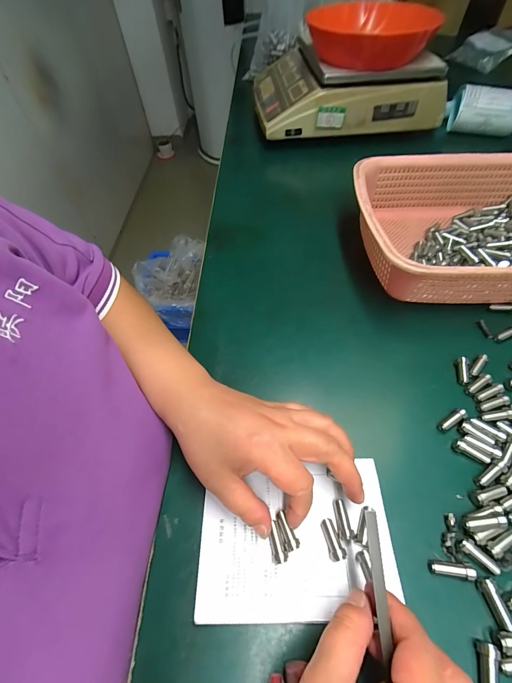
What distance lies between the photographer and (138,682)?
7.62 inches

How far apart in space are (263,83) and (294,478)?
2.607 feet

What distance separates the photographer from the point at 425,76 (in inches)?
20.92

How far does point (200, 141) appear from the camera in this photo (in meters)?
2.166

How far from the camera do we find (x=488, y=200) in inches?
17.75

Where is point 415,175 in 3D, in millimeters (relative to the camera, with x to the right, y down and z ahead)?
(212, -221, 420)

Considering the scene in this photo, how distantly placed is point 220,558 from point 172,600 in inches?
1.58

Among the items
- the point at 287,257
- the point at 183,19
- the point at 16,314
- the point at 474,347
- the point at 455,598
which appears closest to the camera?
the point at 16,314

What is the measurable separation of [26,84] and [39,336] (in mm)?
1377

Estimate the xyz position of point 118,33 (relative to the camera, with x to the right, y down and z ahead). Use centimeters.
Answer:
(-72.9, -163.4, 167.7)

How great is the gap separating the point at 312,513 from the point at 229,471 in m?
0.081

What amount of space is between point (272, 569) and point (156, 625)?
8.3cm

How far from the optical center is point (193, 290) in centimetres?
117.1

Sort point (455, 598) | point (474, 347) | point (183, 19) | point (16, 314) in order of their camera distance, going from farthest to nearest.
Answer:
point (183, 19), point (474, 347), point (455, 598), point (16, 314)

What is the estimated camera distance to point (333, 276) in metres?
0.403

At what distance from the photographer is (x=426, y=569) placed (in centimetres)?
22.6

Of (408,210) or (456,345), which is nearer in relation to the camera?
(456,345)

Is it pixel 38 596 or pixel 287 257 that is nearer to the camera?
pixel 38 596

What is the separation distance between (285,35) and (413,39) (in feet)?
1.375

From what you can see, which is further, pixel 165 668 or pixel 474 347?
pixel 474 347

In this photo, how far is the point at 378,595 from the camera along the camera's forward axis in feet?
0.593

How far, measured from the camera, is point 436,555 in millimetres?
228

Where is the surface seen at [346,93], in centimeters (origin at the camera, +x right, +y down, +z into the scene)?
(15.5, -42.3, 53.8)
